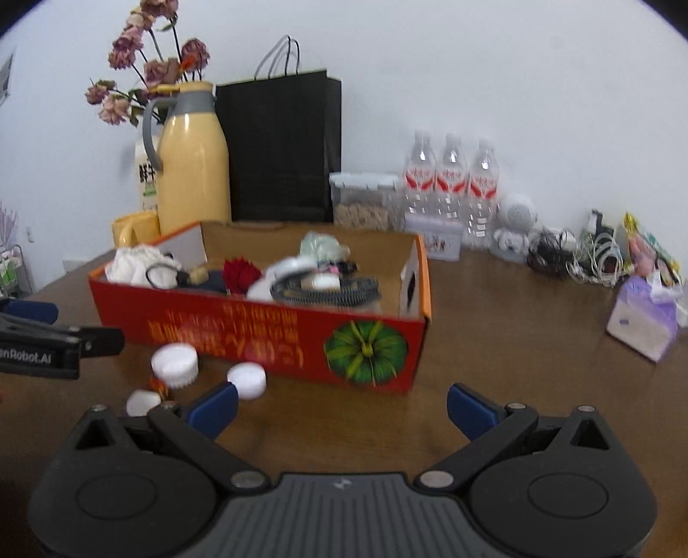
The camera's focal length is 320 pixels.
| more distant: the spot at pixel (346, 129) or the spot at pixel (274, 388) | The spot at pixel (346, 129) |
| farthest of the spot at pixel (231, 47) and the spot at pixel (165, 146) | The spot at pixel (231, 47) |
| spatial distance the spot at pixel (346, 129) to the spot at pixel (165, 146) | 36 centimetres |
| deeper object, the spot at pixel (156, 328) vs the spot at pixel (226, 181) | The spot at pixel (226, 181) |
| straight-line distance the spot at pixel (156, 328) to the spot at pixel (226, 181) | 36 centimetres |
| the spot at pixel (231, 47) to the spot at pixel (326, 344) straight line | 76 centimetres |
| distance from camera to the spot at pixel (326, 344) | 23 centimetres |
